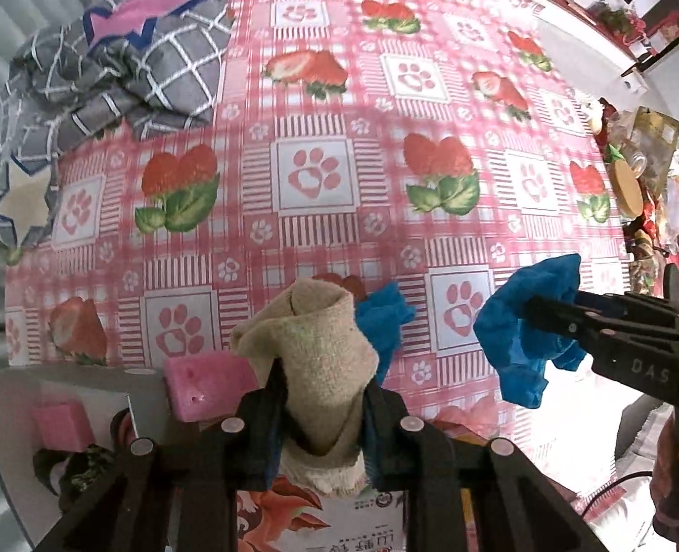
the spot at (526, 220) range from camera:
27.5cm
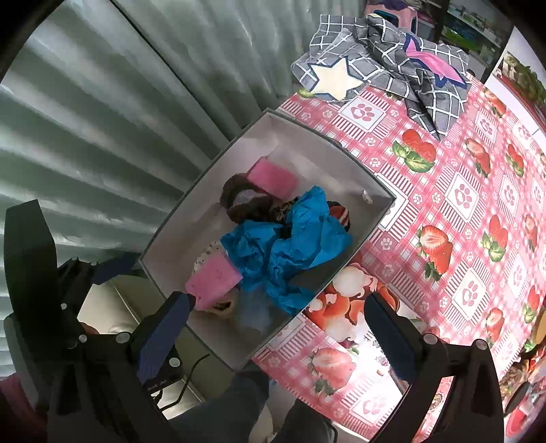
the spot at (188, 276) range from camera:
33.3cm
